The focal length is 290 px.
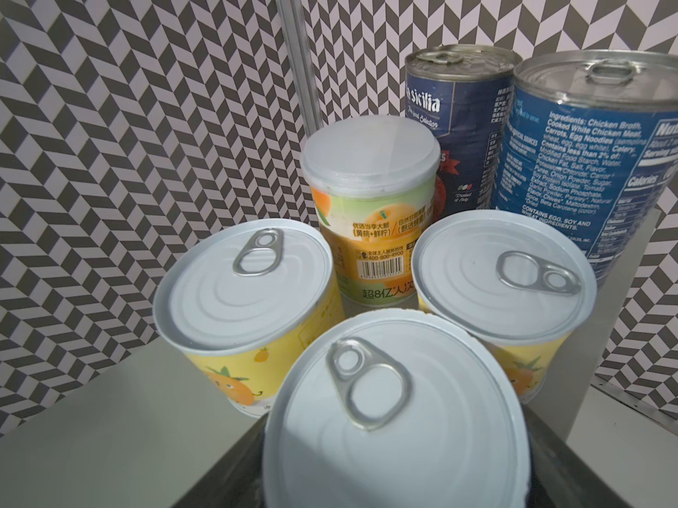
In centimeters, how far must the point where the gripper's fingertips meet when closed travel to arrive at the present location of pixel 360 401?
1.4

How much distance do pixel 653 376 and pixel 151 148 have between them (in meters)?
0.89

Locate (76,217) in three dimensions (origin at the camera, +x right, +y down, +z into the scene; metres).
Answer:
(-0.383, -0.048, 0.503)

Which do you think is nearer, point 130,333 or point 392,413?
point 392,413

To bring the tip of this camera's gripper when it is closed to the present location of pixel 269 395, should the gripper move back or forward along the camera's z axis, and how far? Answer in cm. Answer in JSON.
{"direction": "forward", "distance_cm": 4.6}

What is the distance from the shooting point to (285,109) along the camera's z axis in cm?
65.7

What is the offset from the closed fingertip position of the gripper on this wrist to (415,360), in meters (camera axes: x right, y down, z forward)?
(0.011, -0.021, 0.003)

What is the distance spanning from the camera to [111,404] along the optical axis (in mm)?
176

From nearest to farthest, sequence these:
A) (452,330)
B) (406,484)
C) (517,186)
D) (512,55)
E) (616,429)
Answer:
(406,484), (452,330), (517,186), (512,55), (616,429)

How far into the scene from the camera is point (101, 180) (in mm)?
505

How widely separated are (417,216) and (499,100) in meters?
0.09

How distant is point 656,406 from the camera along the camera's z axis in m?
0.38

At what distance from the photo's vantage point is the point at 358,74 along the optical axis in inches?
21.15

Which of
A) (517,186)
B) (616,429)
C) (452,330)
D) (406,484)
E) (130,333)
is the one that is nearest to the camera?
(406,484)

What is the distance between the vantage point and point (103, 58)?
0.46m

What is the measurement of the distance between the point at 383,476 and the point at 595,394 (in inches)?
22.26

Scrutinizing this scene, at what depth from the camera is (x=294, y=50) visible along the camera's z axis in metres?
0.60

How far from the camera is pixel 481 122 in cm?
17.1

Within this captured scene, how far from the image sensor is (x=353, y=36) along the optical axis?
1.667ft

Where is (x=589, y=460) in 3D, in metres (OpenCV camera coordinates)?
(0.370, 0.289, 0.346)

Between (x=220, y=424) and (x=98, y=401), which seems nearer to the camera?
(x=220, y=424)

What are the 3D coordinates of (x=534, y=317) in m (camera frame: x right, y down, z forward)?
(0.074, 0.022, 0.095)

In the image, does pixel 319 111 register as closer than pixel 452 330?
No

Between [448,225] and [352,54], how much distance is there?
0.50 meters

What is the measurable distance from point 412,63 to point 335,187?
11.1 centimetres

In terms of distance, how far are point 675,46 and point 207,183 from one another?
2.231 ft

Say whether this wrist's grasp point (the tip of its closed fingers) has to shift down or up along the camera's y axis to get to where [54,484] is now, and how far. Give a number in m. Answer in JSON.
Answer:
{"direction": "down", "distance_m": 0.046}
